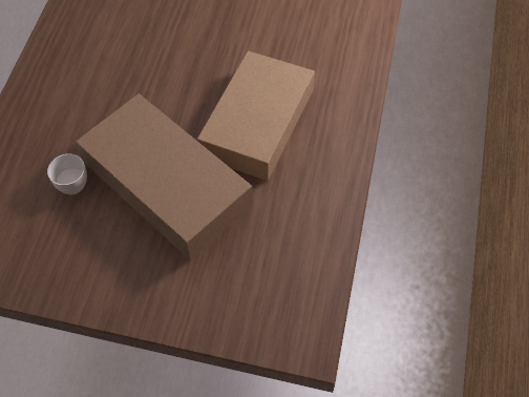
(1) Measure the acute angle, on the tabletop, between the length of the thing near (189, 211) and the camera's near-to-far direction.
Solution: 46°
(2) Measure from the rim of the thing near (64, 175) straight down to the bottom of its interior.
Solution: 1.0 inches
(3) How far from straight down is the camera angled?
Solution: 31°
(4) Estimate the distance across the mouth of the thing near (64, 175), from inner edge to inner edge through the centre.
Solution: 1.7 inches
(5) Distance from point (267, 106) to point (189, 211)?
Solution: 7.1 inches
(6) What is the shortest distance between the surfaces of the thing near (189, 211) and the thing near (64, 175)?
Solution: 0.3 inches
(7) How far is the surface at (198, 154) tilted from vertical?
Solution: 90°
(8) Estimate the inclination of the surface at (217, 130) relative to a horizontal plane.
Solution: 0°
